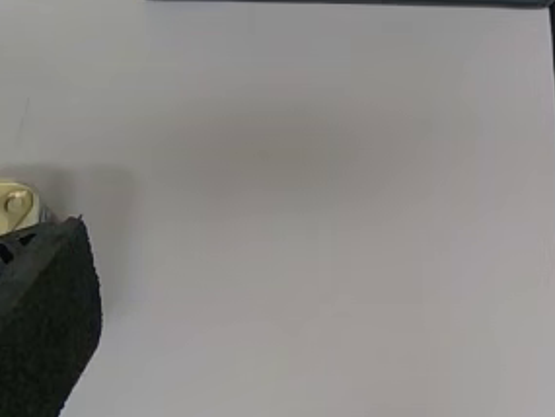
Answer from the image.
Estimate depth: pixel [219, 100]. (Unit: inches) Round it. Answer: I'd say 20 inches.
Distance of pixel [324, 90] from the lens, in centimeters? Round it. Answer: Estimated at 51 centimeters.
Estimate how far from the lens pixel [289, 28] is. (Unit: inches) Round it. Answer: Estimated at 21 inches.
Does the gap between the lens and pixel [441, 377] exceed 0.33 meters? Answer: yes
